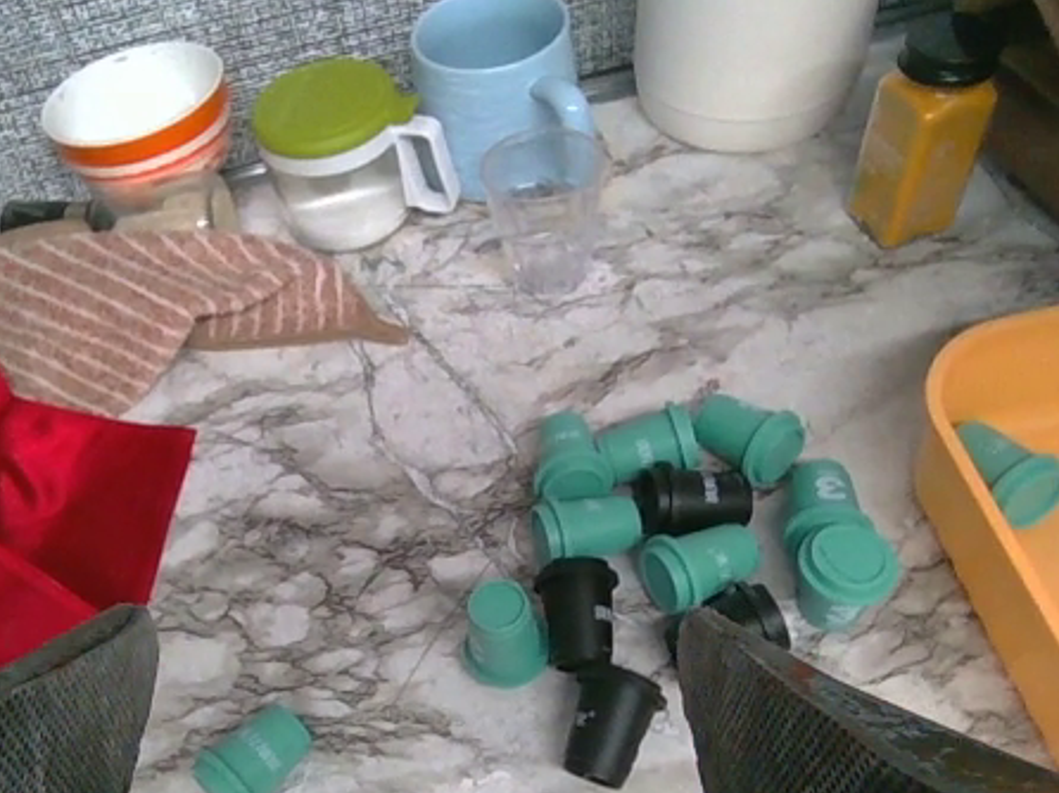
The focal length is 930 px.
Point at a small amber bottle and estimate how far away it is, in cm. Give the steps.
Location: (931, 108)
Edge pixels: (872, 112), (977, 148)
Apparent size = sqrt((977 - 872)^2 + (148 - 112)^2) = 111 px
Physical size: about 5.3 cm
Depth = focal length * physical size / apparent size = 930 * 5.3 / 111 = 44.4 cm
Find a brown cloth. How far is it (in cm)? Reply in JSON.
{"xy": [81, 314], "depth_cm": 50.8}
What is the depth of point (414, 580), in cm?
43.0
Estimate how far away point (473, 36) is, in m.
0.543
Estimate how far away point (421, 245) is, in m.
0.559
